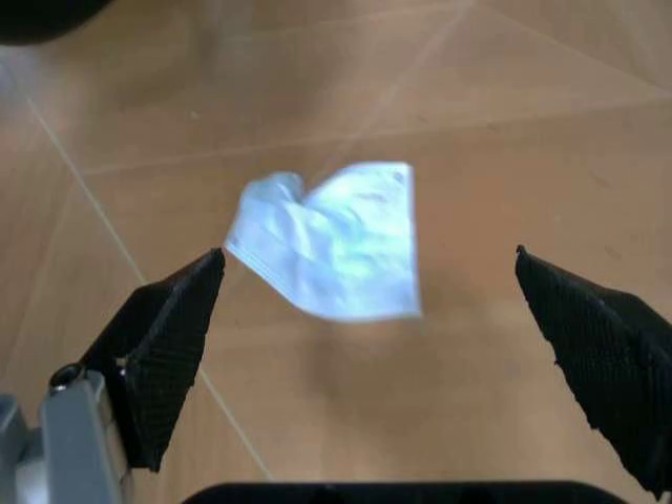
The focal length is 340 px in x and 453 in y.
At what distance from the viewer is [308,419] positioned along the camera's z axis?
235mm

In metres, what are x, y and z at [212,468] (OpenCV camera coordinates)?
(-0.082, 0.110, 0.231)

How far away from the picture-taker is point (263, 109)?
1.179 feet

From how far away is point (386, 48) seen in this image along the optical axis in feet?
1.217

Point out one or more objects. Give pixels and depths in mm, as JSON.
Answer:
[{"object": "pale blue-white wrapper", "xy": [336, 246], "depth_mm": 270}]

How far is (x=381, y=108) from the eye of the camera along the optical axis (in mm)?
338

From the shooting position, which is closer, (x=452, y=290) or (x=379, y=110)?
(x=452, y=290)

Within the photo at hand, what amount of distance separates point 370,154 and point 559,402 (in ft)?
0.675

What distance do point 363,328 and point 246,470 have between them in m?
0.109

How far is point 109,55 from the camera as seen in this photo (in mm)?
434

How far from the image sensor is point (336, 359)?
0.815ft

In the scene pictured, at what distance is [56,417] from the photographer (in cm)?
6.3

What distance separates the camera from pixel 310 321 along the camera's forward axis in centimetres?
26.2

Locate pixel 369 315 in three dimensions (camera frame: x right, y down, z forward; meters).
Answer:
(0.027, 0.034, 0.255)

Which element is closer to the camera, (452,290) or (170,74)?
(452,290)

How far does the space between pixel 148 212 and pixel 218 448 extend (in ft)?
0.614

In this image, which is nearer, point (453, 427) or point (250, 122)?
point (453, 427)

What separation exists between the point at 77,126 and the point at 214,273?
15.49 inches
